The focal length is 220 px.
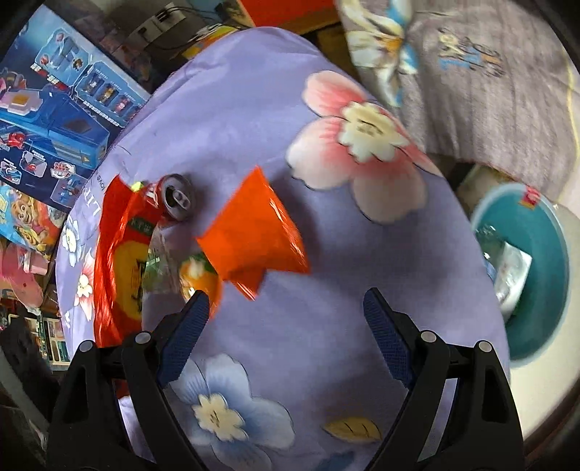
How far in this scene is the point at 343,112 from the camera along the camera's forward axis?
0.172 metres

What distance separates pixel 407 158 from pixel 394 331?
139mm

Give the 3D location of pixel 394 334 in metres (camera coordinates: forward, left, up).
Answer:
(0.074, -0.043, -0.040)

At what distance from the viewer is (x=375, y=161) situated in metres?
0.168

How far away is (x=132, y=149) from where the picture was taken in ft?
1.028

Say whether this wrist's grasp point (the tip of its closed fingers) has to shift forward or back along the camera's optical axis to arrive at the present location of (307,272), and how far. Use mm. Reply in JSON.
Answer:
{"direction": "forward", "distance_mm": 44}

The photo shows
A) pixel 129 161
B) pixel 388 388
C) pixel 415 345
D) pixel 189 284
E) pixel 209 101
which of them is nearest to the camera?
pixel 415 345

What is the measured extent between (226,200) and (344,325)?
6.34 inches

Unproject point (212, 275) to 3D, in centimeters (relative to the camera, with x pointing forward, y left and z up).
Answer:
(19.6, 6.9, -3.9)

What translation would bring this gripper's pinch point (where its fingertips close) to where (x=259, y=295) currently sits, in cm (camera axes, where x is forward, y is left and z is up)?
(5.5, 2.5, -1.7)

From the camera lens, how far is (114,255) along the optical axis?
14.6 centimetres

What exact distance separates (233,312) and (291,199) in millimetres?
114

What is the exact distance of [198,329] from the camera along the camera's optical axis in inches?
3.67

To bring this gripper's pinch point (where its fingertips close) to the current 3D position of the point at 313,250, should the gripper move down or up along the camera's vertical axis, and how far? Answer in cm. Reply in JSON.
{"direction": "up", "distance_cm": 2.3}

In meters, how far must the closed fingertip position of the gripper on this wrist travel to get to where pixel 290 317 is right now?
0.050

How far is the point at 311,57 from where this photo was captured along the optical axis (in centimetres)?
19.8

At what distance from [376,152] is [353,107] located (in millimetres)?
47

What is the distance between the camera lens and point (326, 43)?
12.00 inches

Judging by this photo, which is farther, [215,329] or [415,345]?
[215,329]

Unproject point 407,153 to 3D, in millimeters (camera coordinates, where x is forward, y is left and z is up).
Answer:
(155, -98, 65)

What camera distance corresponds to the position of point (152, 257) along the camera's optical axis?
19.4 centimetres

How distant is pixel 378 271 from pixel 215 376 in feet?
0.586

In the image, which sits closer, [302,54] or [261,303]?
[261,303]

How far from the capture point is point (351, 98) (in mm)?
173

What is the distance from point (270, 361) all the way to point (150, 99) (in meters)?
0.423

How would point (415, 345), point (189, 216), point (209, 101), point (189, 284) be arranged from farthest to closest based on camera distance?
point (209, 101) → point (189, 216) → point (189, 284) → point (415, 345)
